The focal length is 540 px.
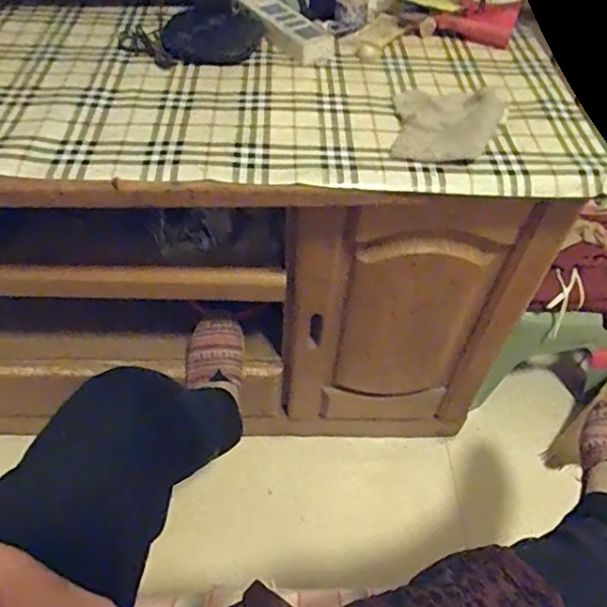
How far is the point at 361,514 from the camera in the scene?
1064 mm

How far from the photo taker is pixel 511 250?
732mm

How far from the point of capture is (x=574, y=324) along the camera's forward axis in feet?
3.366

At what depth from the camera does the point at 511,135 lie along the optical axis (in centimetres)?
66.4

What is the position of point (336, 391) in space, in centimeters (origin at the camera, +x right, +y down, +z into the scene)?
(6.2, 16.2, 100.8)

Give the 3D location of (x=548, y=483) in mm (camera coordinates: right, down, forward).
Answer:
(493, 362, 1097)

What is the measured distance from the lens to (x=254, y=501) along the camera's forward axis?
1048 mm

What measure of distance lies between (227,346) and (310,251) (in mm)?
273

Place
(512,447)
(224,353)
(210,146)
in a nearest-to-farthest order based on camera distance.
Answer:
(210,146) < (224,353) < (512,447)

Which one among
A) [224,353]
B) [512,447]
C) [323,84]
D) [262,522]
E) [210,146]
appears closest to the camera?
[210,146]

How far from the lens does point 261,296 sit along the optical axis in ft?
2.645

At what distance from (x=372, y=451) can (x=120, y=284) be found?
2.154ft

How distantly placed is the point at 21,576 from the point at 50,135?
470mm

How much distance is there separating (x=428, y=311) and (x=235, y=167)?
0.394 meters

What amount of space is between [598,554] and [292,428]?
0.637 m

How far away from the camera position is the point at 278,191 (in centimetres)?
59.1

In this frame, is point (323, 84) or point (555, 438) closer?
point (323, 84)

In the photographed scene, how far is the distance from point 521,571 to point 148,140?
22.26 inches

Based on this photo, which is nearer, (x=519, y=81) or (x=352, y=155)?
(x=352, y=155)

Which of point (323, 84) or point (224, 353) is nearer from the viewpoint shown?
point (323, 84)

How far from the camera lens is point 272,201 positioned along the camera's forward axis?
60.3 centimetres

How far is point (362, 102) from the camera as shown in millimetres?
700

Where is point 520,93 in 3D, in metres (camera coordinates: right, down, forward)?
(0.290, -0.281, 0.729)
